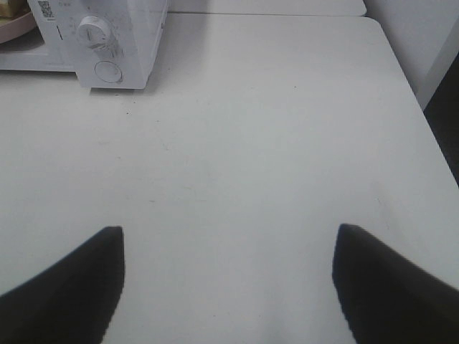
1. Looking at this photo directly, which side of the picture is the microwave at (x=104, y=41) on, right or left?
Left.
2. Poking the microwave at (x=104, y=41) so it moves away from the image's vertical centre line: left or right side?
Right.
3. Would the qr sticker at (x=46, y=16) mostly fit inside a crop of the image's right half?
No.
